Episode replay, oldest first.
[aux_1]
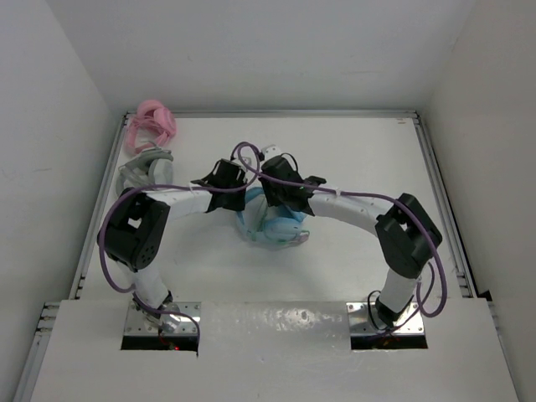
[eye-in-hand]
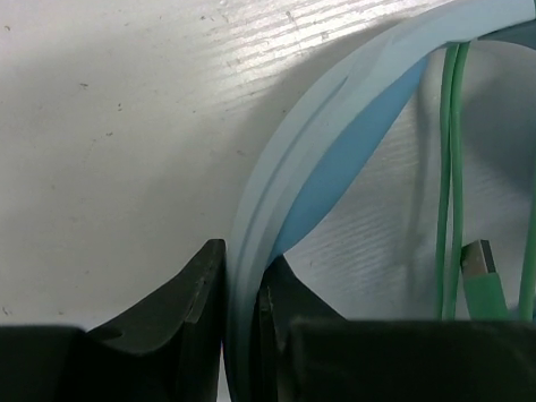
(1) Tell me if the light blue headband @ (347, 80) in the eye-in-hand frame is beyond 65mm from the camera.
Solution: yes
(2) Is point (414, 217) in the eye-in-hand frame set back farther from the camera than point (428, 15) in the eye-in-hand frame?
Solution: yes
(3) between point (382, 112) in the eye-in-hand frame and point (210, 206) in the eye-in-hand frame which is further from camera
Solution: point (210, 206) in the eye-in-hand frame
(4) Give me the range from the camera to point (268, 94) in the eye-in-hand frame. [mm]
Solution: 158
